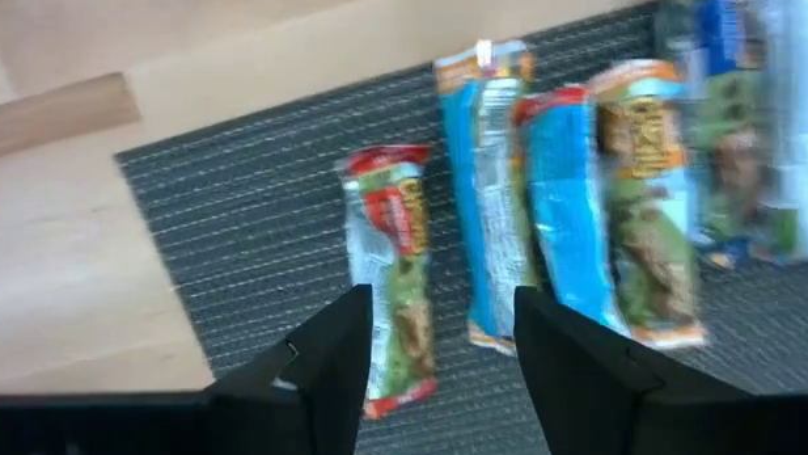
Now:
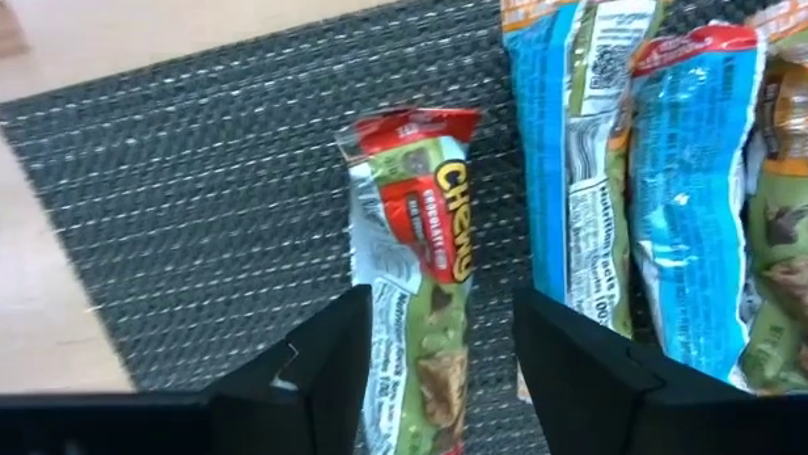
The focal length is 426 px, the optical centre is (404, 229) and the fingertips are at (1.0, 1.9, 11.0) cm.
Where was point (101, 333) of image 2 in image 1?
[179, 305]
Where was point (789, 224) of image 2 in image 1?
[626, 209]
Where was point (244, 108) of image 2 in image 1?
[275, 148]
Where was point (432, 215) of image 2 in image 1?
[397, 212]
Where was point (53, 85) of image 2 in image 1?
[155, 139]
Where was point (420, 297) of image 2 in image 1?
[393, 266]
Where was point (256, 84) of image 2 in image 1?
[283, 133]
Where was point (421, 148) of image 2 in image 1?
[388, 170]
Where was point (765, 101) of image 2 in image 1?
[602, 134]
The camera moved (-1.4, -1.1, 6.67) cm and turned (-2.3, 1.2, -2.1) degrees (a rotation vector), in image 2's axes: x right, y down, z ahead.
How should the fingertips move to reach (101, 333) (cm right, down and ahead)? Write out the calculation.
Match in image 1: (179, 305)
Lens distortion: small
Corrected for the turn = (179, 305) rotated by (2.3, -1.2, 2.1) degrees = (167, 280)
Shift in x = 167 − 101 = 66 px
Pixels from centre = 167 − 404 = -237 px
Depth = (focal length × move right − pixels from centre × move ahead) / shift = (426 × (-1.4) − (-237) × 6.67) / 66 = (-596.4 − (-1580.79)) / 66 = 984.39 / 66 = 14.9 cm
Right of the camera ≈ -10.8 cm
Down from the camera ≈ 3.7 cm
From the fingertips = (right, down, depth) − fingertips = (-10.8, 3.7, 14.9) − (1.0, 1.9, 11.0) = (-11.8, 1.8, 3.9) cm
If I closed now, would that point be between the fingertips? no
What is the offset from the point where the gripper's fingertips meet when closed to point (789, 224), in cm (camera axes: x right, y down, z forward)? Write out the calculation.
Match in image 1: (626, 209)
Lens distortion: small
Corrected for the turn = (626, 209) rotated by (2.3, -1.2, 2.1) degrees = (616, 200)
Shift in x = 616 − 789 = -173 px
Pixels from centre = 616 − 404 = 212 px
Depth = (focal length × move right − pixels from centre × move ahead) / shift = (426 × (-1.4) − 212 × 6.67) / (-173) = (-596.4 − 1414.04) / (-173) = -2010.44 / (-173) = 11.6 cm
Right of the camera = (x − centre x) × depth / focal length = (789 − 404) × 11.6 / 426 = 10.5 cm
Down from the camera = (y − centre y) × depth / focal length = (224 − 229) × 11.6 / 426 = -0.1 cm
From the fingertips = (right, down, depth) − fingertips = (10.5, -0.1, 11.6) − (1.0, 1.9, 11.0) = (9.5, -2.0, 0.6) cm
If I closed now, would that point be between the fingertips? no
